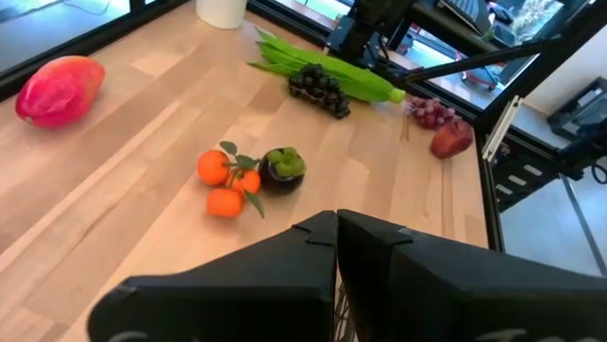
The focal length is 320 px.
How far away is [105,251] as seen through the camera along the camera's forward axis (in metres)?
0.320

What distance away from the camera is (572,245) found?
1.922 metres

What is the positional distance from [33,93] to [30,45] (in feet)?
0.513

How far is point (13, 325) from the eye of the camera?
261 mm

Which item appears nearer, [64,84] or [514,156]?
[64,84]

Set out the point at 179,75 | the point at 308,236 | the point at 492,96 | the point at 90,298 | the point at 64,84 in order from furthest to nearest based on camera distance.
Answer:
the point at 492,96 → the point at 179,75 → the point at 64,84 → the point at 90,298 → the point at 308,236

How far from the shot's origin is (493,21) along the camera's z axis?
3.632 feet

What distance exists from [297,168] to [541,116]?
13.085 ft

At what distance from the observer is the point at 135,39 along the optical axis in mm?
544

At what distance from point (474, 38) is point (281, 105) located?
81.2 centimetres

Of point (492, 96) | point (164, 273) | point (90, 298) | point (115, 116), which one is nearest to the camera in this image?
point (90, 298)

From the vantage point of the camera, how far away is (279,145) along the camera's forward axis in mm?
502

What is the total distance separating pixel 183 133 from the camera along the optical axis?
449 millimetres

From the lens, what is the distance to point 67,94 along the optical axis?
0.369 metres

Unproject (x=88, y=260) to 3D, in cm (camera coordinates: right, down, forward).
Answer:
(-21.4, 8.9, 30.9)

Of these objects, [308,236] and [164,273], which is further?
[164,273]

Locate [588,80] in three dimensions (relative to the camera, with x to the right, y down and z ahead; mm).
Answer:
(2728, -867, 2995)

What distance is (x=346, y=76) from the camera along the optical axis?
2.043 ft

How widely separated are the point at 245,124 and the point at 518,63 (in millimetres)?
641

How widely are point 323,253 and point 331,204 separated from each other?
405 millimetres

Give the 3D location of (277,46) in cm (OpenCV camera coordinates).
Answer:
(-5.3, -25.0, 63.5)

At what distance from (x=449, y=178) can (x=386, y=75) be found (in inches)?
11.85

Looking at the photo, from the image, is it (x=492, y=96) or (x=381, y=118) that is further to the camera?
(x=492, y=96)
